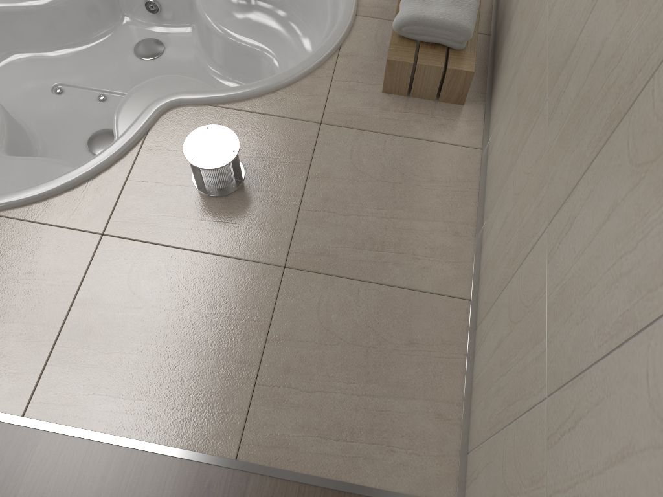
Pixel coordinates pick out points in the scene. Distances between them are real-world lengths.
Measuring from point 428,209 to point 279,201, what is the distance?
42 cm

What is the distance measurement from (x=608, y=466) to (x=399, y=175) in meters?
1.13

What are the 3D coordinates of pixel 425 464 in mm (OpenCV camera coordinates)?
(210, 483, 1282)

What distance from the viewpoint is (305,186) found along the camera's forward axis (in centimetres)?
165

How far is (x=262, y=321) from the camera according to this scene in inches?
56.5

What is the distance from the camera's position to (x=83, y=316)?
1427 mm

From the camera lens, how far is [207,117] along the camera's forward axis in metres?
1.75

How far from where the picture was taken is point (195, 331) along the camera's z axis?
142 cm

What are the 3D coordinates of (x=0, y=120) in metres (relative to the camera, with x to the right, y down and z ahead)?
(-1.29, -0.50, 2.23)

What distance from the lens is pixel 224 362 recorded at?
1382 mm

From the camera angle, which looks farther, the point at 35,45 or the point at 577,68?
the point at 35,45

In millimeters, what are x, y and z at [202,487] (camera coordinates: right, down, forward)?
(-279, 519, 1247)

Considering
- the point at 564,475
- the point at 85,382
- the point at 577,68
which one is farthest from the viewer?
the point at 85,382

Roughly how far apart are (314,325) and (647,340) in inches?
36.3

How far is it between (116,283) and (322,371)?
58 centimetres

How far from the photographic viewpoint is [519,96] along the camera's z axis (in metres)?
1.41

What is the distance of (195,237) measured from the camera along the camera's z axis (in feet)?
5.07

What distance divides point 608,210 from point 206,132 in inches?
43.2

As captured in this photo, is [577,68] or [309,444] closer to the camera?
[577,68]

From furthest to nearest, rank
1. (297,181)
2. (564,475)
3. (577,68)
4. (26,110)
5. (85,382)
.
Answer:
(26,110) > (297,181) > (85,382) > (577,68) > (564,475)

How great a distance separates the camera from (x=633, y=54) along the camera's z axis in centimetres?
76

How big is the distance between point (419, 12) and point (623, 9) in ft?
3.00

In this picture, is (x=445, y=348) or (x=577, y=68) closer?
(x=577, y=68)
